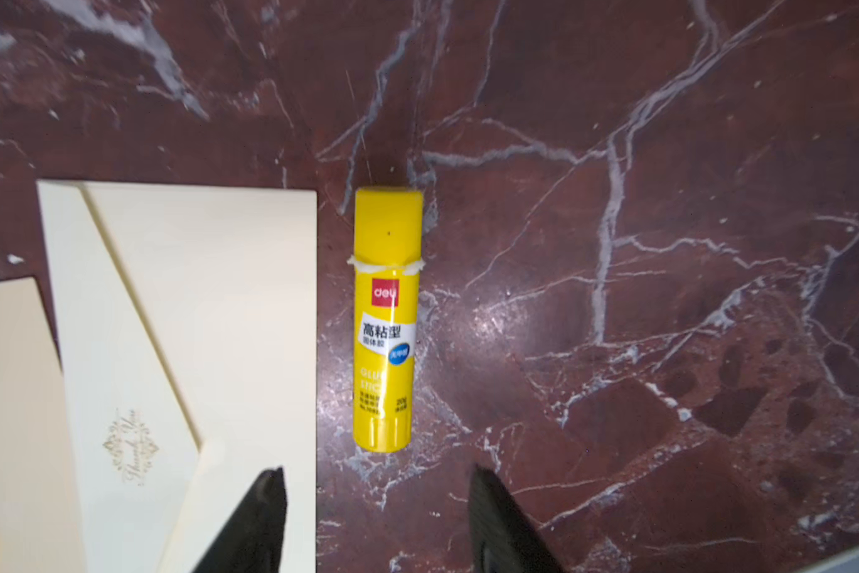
Prompt: With 10 cm more along my pointing direction, would I still be short of the glue stick at (384, 324)?
Response: Nope

